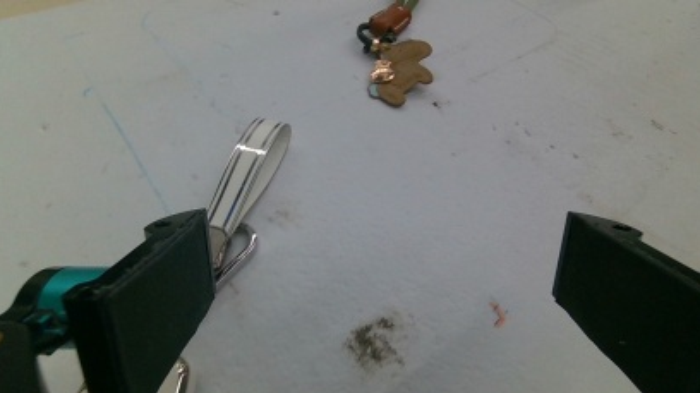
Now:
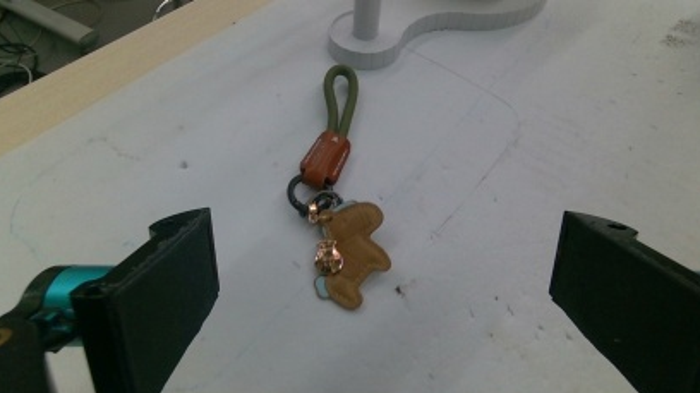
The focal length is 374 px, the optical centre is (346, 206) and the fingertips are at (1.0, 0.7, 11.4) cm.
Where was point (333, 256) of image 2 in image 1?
[387, 70]
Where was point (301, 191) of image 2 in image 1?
[367, 33]
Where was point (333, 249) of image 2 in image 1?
[387, 66]
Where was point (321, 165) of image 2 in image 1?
[387, 19]
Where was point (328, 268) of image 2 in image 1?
[381, 77]
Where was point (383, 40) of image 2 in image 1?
out of view
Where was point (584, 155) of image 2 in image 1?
[611, 58]
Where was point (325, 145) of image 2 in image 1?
[392, 9]
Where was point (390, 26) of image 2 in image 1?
out of view
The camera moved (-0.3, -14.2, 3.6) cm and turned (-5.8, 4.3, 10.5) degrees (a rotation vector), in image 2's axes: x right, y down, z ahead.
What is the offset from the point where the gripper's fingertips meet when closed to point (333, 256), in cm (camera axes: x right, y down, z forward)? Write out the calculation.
Same point in image 1: (387, 70)
Lens distortion: small
Corrected for the turn = (387, 70) rotated by (5.8, -4.3, -10.5) degrees = (330, 23)
Shift in y = 23 - 256 = -233 px
Pixels from centre = 23 - 206 = -183 px
Depth = (focal length * move down - pixels from centre * move ahead) / shift = (374 * (-14.2) - (-183) * 3.6) / (-233) = (-5310.8 - (-658.8)) / (-233) = -4652 / (-233) = 20.0 cm
Right of the camera = (x - centre x) * depth / focal length = (333 - 346) * 20.0 / 374 = -0.7 cm
Down from the camera = (y - centre y) * depth / focal length = (256 - 206) * 20.0 / 374 = 2.7 cm
Offset = (right, down, depth) - fingertips = (-0.7, 2.7, 20.0) - (1.0, 0.7, 11.4) = (-1.7, 2.0, 8.6) cm
Between the fingers? no
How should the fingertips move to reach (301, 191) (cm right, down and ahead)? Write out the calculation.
Same point in image 1: (367, 33)
Lens distortion: small
Corrected for the turn = (367, 33) rotated by (5.8, -4.3, -10.5) degrees = (302, -14)
Shift in y = -14 - 191 = -205 px
Pixels from centre = -14 - 206 = -220 px
Depth = (focal length * move down - pixels from centre * move ahead) / shift = (374 * (-14.2) - (-220) * 3.6) / (-205) = (-5310.8 - (-792)) / (-205) = -4518.8 / (-205) = 22.0 cm
Right of the camera = (x - centre x) * depth / focal length = (301 - 346) * 22.0 / 374 = -2.6 cm
Down from the camera = (y - centre y) * depth / focal length = (191 - 206) * 22.0 / 374 = -0.9 cm
Offset = (right, down, depth) - fingertips = (-2.6, -0.9, 22.0) - (1.0, 0.7, 11.4) = (-3.6, -1.6, 10.6) cm
Between the fingers? no
